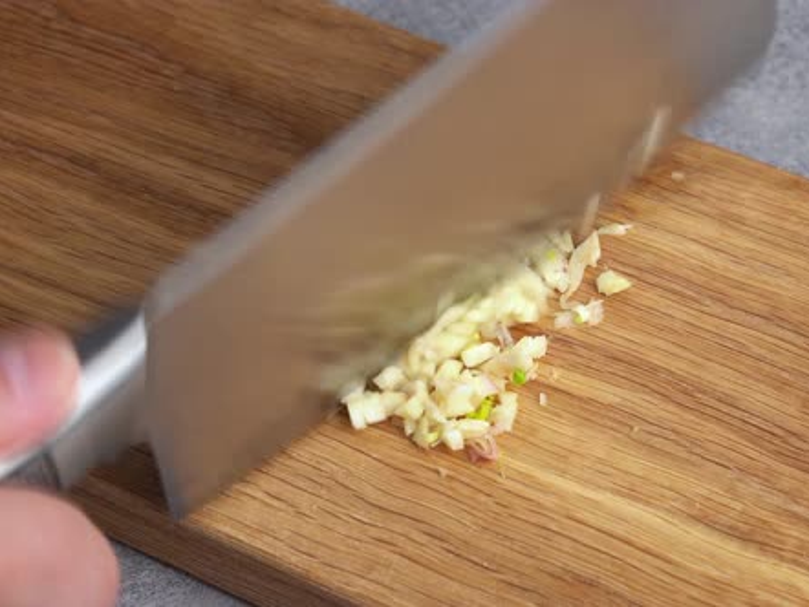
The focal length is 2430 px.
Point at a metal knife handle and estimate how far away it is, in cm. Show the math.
Pixel: (90, 412)
Endpoints: (28, 481), (145, 333)
Apparent span = √((145 - 28)² + (481 - 333)²) = 189 px
True span ≈ 4.2 cm
Depth = focal length · true span / apparent span = 2430 · 4.2 / 189 = 54.0 cm
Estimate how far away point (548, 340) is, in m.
0.619
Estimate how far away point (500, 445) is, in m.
0.601
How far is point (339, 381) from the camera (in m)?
0.600
